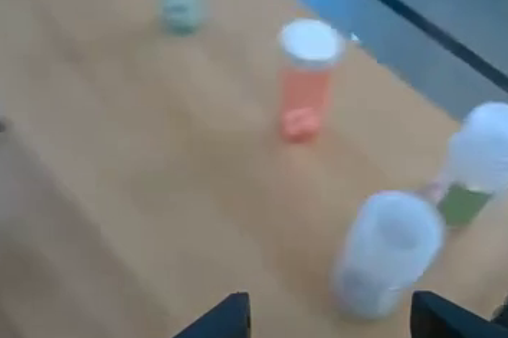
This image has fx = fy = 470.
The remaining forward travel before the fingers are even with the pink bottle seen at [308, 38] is 5.1 inches.
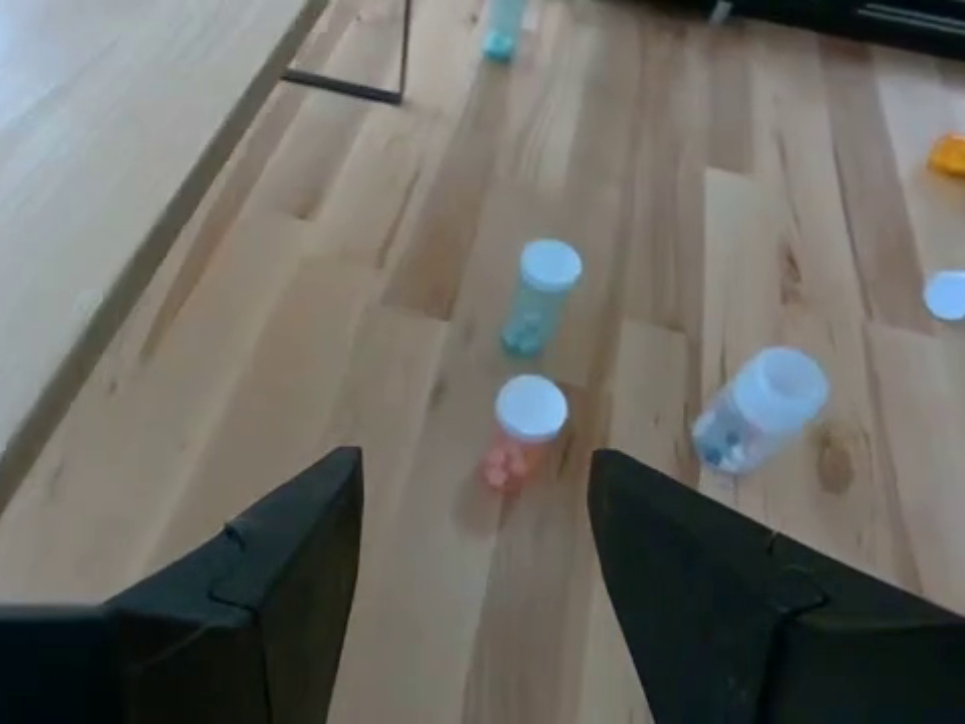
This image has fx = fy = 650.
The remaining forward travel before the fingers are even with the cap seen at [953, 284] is 10.1 inches.
